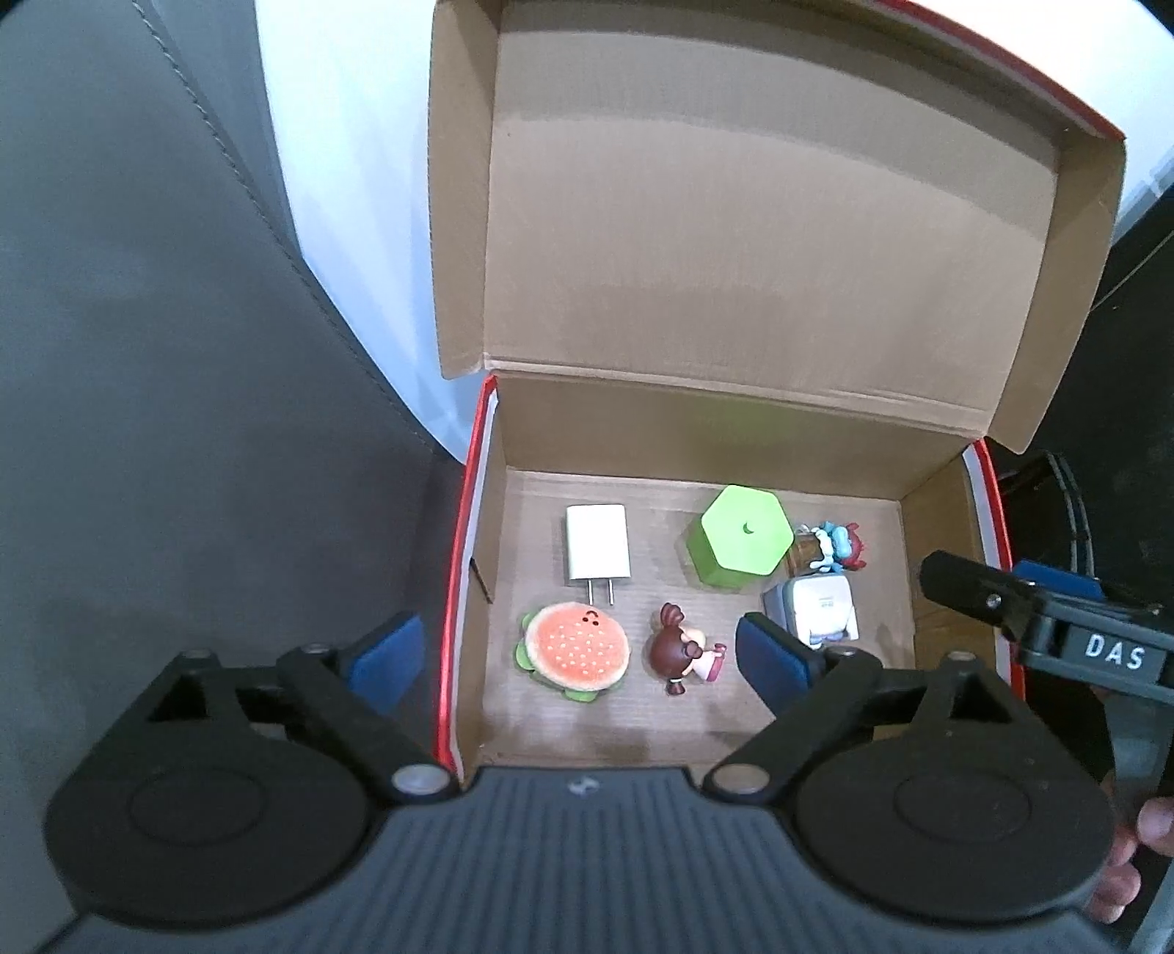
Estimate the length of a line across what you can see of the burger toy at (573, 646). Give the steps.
True size ≈ 5.1 cm
Endpoints: (550, 684), (596, 610)
Apparent size = sqrt((596 - 550)^2 + (684 - 610)^2) = 87 px
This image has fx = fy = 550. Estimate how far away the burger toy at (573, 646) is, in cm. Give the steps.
Depth = focal length * true size / apparent size = 550 * 5.1 / 87 = 32.2 cm
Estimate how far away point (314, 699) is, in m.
0.078
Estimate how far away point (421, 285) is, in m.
0.306
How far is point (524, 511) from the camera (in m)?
0.363
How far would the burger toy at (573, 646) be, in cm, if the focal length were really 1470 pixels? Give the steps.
Depth = focal length * true size / apparent size = 1470 * 5.1 / 87 = 86.2 cm
